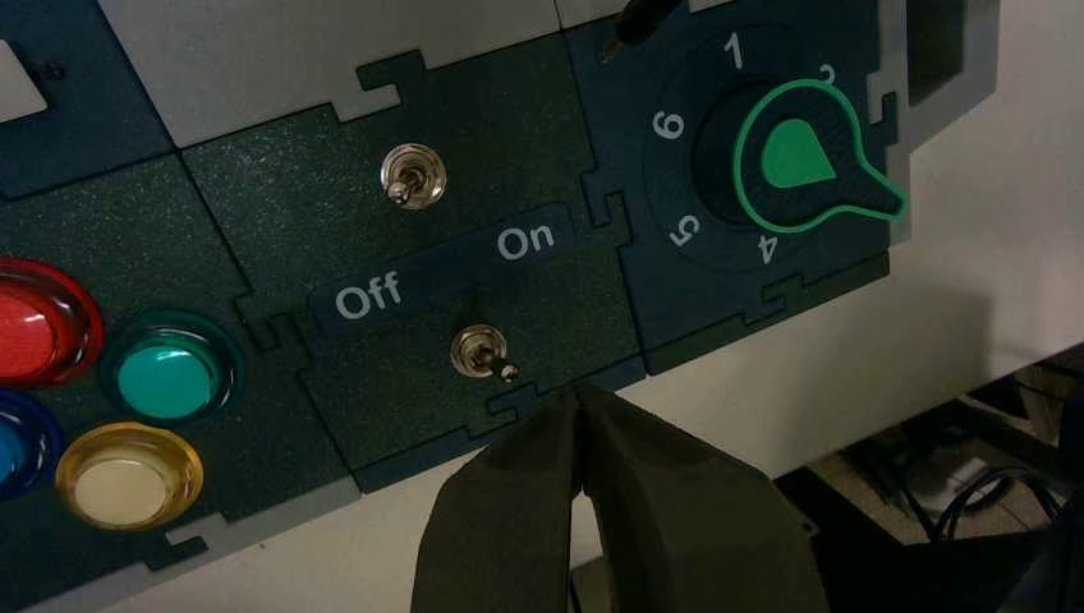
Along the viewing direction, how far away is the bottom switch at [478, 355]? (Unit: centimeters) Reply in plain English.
The distance from the camera to the bottom switch at [478, 355] is 16.2 cm.

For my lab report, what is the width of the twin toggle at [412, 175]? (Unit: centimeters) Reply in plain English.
For the twin toggle at [412, 175], the width is 1.8 cm.

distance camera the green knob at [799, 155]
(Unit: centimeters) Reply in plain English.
From the lens, the green knob at [799, 155] is about 15.2 cm away.

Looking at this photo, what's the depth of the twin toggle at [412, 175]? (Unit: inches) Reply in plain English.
The z-distance from the camera to the twin toggle at [412, 175] is 5.8 in.

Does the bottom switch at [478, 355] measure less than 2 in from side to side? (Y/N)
Y

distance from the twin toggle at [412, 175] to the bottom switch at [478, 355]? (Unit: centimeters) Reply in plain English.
The vector from the twin toggle at [412, 175] to the bottom switch at [478, 355] has a length of 5.4 cm.

